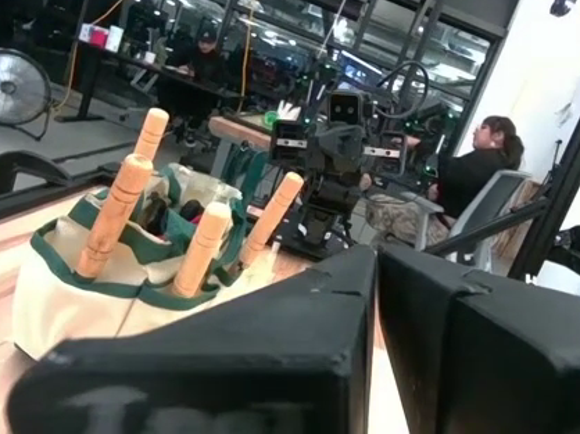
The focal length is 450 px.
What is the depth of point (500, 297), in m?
0.061
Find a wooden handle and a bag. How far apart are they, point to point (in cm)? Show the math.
Wooden handle: at (135, 171), depth ≈ 28.9 cm
Bag: at (71, 307), depth ≈ 30.0 cm
Gap across the image ≈ 10.3 cm
Depth gap = 30.0 - 28.9 = 1.1 cm
Distance = sqrt(gap across the image^2 + depth gap^2) = sqrt(10.3^2 + 1.1^2) = 10.4 cm
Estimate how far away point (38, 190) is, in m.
0.598
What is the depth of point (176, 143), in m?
4.515
